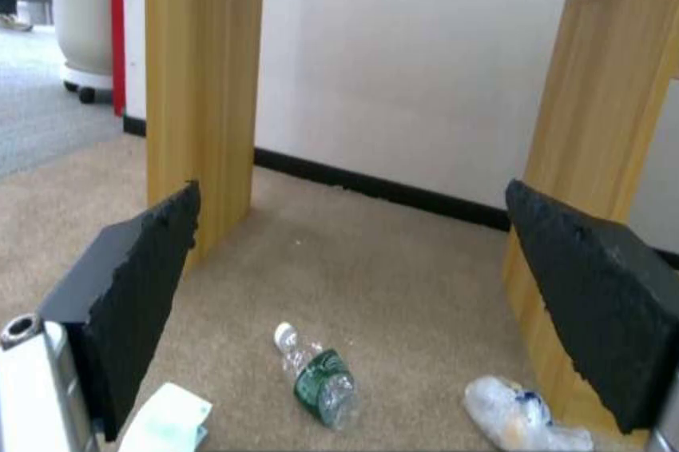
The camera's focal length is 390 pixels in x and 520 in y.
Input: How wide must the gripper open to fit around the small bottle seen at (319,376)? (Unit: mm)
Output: about 68 mm
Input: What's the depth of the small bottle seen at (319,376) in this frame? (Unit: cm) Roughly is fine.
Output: about 51 cm
